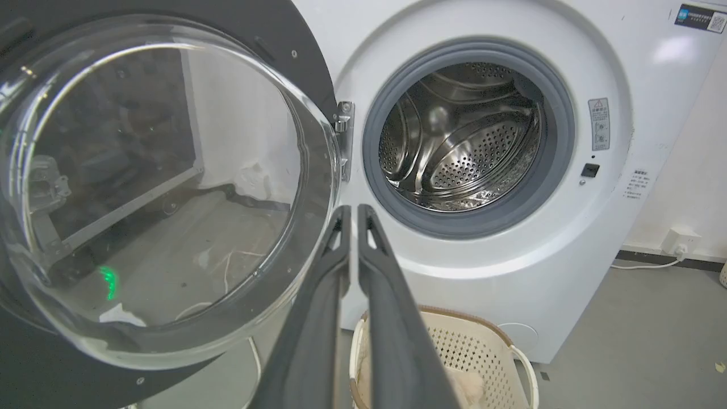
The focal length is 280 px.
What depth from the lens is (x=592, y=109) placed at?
1.319 ft

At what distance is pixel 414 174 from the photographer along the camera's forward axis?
34.48 inches

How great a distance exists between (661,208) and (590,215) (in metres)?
0.845

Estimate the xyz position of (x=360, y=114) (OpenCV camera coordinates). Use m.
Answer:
(-0.002, -0.140, 0.465)

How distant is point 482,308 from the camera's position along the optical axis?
1.861ft

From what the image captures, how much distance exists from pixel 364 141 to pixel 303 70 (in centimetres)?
17.5

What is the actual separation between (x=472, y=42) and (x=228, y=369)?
0.770 meters

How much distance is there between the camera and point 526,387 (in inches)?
23.52

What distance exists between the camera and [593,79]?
0.386 meters

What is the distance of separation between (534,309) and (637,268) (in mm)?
820

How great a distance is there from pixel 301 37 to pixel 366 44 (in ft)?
0.425

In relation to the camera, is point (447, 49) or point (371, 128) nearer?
point (447, 49)

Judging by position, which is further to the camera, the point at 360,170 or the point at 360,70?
the point at 360,170

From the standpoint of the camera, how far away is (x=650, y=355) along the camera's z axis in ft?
2.197

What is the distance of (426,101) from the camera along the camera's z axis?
771 millimetres

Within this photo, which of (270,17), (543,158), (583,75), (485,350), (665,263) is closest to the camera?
(270,17)

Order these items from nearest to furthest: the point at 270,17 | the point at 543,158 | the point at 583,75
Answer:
the point at 270,17 < the point at 583,75 < the point at 543,158

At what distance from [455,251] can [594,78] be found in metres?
0.354

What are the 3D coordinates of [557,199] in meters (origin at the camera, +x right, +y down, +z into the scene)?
(0.336, 0.002, 0.469)

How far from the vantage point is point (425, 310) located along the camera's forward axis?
0.579 m

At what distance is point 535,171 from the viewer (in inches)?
18.82

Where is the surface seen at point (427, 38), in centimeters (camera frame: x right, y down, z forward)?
(9.7, -23.5, 40.3)

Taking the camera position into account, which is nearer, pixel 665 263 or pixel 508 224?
pixel 508 224
